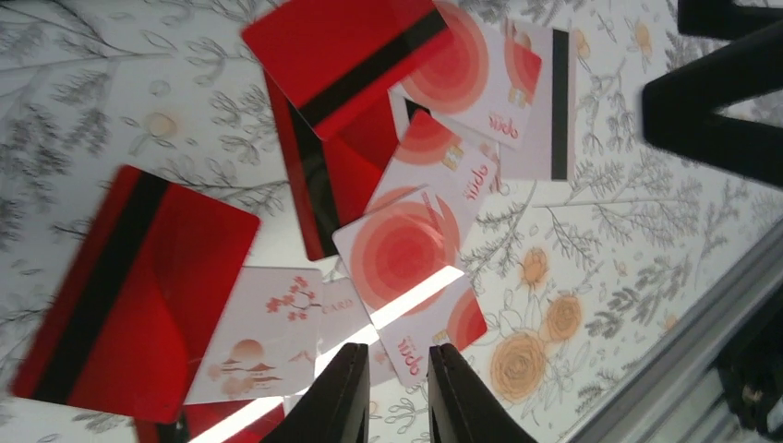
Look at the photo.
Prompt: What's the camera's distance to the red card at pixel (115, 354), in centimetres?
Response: 14.4

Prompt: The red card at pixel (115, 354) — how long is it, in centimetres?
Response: 8.6

